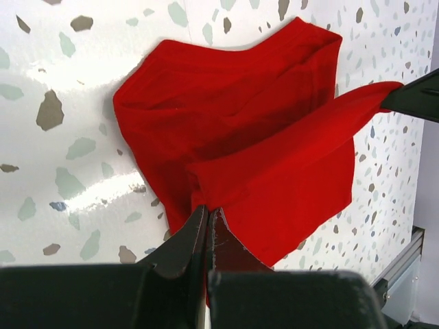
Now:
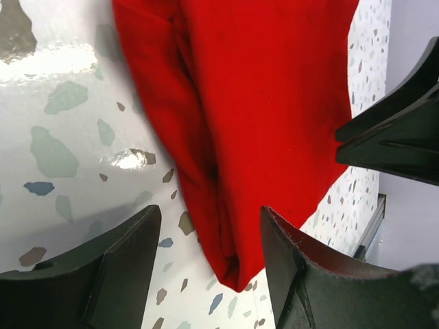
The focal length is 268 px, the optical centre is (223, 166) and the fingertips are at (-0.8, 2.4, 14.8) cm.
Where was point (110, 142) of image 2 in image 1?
[110, 177]
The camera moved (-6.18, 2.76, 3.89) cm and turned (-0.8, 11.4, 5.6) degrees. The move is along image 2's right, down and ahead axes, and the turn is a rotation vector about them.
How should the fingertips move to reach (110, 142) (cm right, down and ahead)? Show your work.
Match in image 1: (110, 177)
Lens distortion: small
Without the rotation = (110, 177) rotated by (0.8, -11.4, -5.6) degrees = (42, 189)
Shift in x = 42 - 110 = -68 px
Pixels from centre = 42 - 223 = -181 px
Depth = (focal length * move right - pixels from centre * move ahead) / shift = (268 * (-6.18) - (-181) * 3.89) / (-68) = (-1656.24 - (-704.09)) / (-68) = -952.15 / (-68) = 14.0 cm
Right of the camera = (x - centre x) * depth / focal length = (110 - 223) * 14.0 / 268 = -5.9 cm
Down from the camera = (y - centre y) * depth / focal length = (142 - 166) * 14.0 / 268 = -1.3 cm
From the fingertips = (right, down, depth) - fingertips = (-5.9, -1.3, 14.0) - (-0.8, 2.4, 14.8) = (-5.1, -3.7, -0.8) cm
Between the fingers? no
